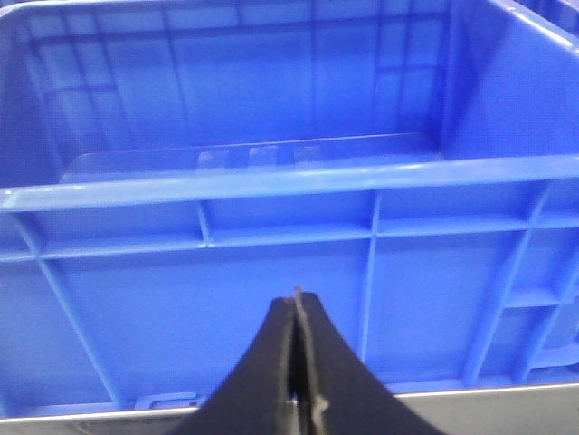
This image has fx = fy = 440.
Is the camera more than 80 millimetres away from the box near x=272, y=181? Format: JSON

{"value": true}

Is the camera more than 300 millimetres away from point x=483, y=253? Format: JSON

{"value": false}

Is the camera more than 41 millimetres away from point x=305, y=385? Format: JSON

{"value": true}

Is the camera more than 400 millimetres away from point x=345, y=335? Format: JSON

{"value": false}

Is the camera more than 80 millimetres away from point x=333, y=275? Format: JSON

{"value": true}

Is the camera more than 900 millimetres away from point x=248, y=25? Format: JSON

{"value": false}

